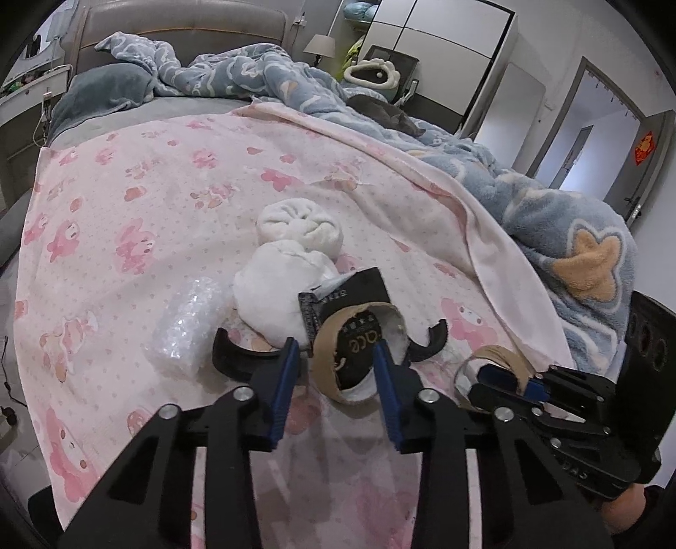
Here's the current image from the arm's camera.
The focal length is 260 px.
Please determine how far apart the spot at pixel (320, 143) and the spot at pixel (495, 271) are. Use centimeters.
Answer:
29.0 cm
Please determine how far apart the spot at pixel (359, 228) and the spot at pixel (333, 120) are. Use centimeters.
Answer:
24.9 cm
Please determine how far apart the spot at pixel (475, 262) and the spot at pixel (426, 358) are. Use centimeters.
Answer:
15.5 cm
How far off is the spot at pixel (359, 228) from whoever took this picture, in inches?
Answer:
10.9 in
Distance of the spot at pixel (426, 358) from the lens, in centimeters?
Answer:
17.4 cm
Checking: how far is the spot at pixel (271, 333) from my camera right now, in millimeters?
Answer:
147 mm
